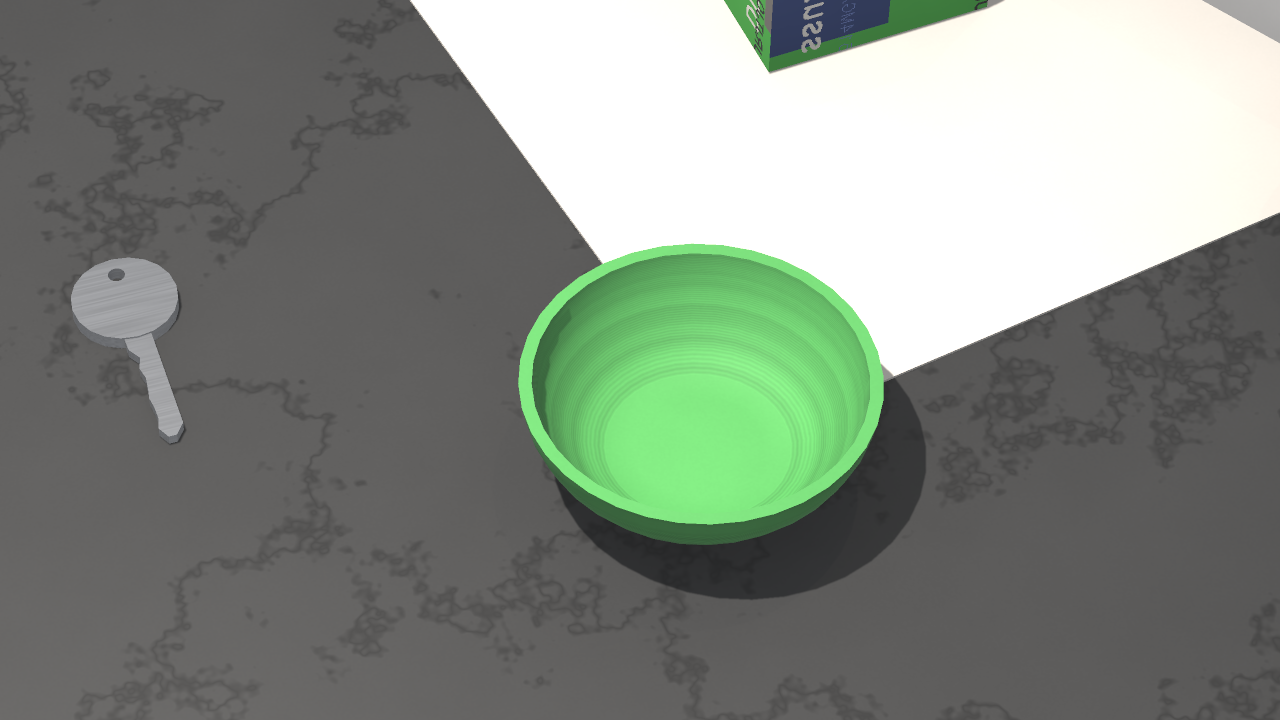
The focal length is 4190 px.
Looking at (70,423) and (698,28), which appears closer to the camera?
(70,423)

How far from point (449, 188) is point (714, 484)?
11.3 centimetres

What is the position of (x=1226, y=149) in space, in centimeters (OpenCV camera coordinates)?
(14.4, -5.2, 102.8)

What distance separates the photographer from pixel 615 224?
1.008 meters

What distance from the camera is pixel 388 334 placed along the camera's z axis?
3.233ft

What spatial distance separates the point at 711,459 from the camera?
3.139 ft

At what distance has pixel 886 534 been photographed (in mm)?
950

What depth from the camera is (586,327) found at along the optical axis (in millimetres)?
964

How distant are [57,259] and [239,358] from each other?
0.054 meters

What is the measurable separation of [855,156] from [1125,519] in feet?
0.411

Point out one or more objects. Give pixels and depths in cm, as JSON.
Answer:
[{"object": "bowl", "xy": [700, 392], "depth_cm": 97.0}]

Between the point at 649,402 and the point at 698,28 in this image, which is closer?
the point at 649,402

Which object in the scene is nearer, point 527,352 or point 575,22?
point 527,352

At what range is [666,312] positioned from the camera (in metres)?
0.973

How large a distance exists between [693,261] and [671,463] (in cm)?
4.8

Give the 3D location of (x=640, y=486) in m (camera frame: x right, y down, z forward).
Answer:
(0.000, 0.029, 0.951)

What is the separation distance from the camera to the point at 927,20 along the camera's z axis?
1052 mm

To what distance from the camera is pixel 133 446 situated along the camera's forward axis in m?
0.962
